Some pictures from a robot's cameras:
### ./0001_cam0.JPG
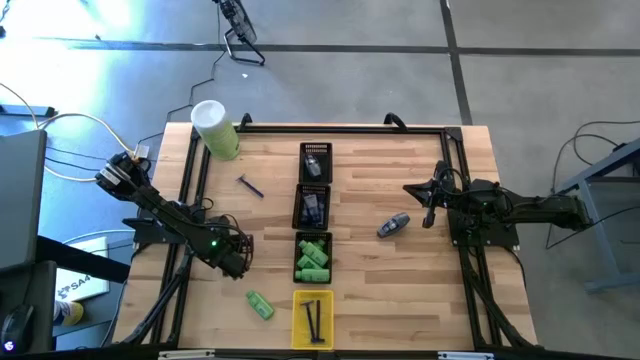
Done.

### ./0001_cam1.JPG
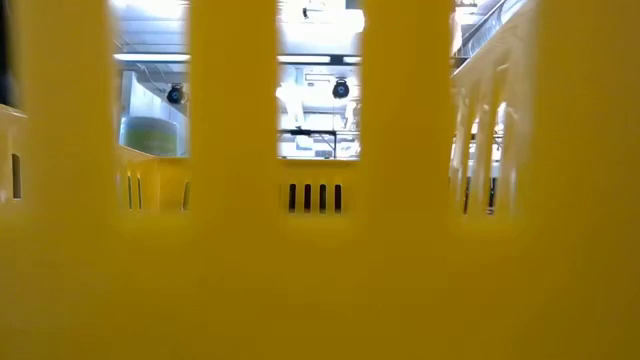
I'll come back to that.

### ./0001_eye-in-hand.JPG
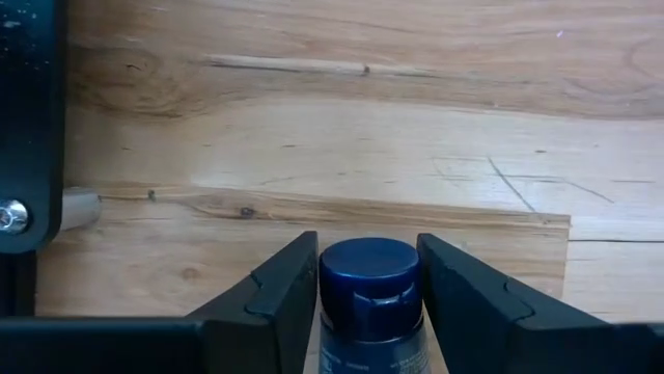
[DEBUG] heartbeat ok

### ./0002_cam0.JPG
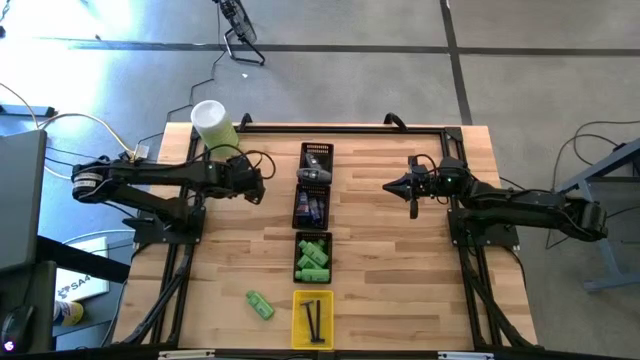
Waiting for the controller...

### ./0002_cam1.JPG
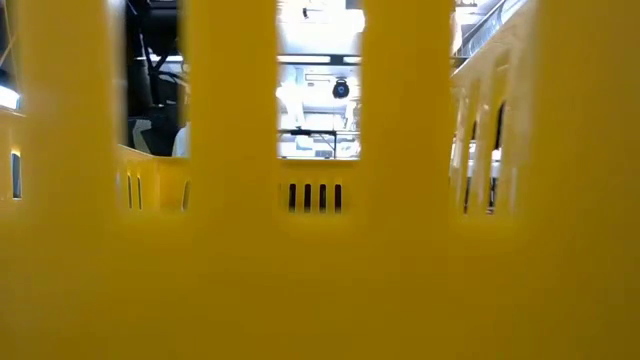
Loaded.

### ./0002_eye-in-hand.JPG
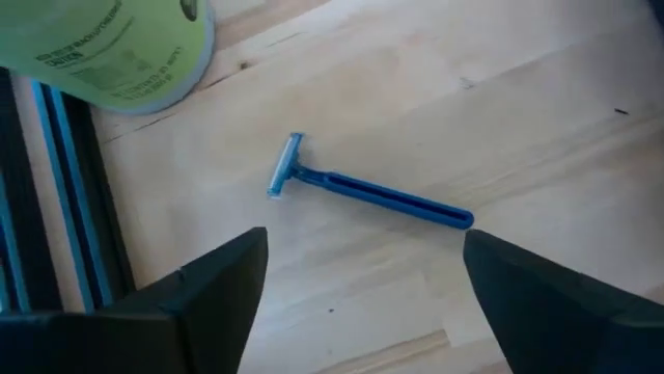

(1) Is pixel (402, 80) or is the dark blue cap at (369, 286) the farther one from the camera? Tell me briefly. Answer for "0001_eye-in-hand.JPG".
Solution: Pixel (402, 80) is the more distant one.
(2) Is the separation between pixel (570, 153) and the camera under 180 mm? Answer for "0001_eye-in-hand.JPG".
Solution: yep
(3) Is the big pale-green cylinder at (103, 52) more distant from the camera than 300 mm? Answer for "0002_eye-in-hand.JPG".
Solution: nope
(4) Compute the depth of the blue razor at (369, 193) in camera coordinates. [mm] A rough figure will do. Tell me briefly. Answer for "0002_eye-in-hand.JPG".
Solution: I'd say 200 mm.
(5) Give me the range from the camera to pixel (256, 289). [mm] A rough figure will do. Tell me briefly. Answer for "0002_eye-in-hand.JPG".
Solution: I'd say 98 mm.
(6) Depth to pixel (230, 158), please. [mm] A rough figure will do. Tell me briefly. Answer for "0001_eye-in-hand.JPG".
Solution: Its depth is about 115 mm.
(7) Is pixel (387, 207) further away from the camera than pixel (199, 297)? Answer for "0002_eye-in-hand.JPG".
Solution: yep
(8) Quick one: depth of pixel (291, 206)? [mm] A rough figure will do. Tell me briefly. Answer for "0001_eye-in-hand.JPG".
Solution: 117 mm, roughly.
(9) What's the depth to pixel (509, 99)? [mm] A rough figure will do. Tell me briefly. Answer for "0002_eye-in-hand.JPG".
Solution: About 202 mm from the camera.
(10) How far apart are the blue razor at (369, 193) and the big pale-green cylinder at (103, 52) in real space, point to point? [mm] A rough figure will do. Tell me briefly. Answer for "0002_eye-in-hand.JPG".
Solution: They're about 150 mm apart.
